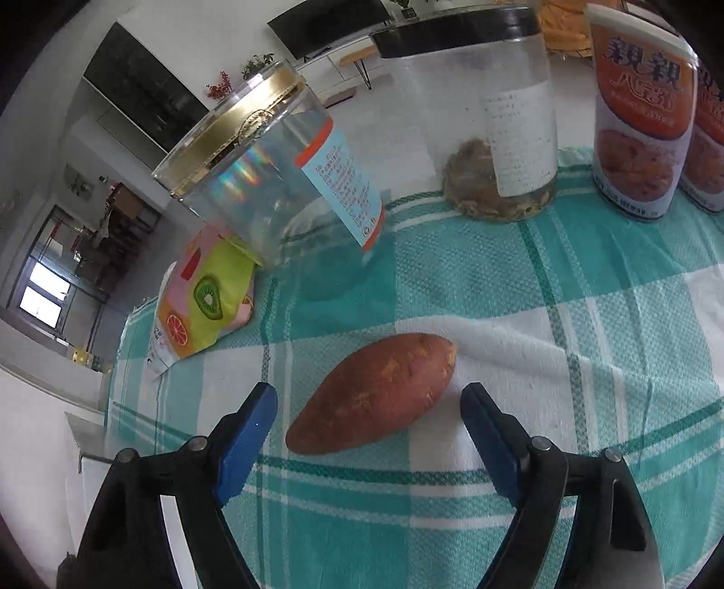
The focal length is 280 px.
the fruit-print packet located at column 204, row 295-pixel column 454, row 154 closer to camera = Pixel column 454, row 154.
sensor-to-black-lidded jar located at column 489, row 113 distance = 0.088 meters.
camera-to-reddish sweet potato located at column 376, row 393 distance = 0.102 meters.
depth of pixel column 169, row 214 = 2.699 meters.
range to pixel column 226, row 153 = 0.086 meters.
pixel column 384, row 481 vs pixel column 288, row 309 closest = Pixel column 384, row 481.
